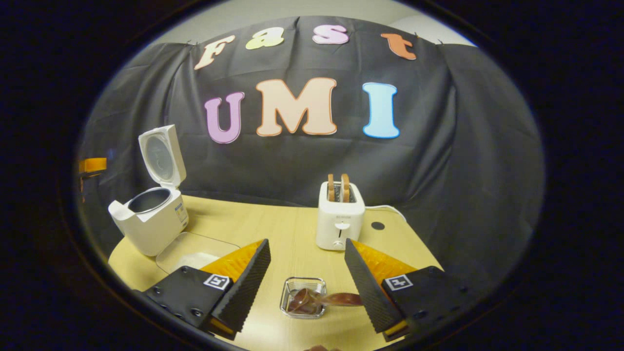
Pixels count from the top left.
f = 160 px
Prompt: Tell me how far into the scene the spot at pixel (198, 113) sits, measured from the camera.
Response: around 0.582 m

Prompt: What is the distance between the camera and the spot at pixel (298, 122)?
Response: around 0.613 m

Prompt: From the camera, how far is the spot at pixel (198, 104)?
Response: around 0.559 m

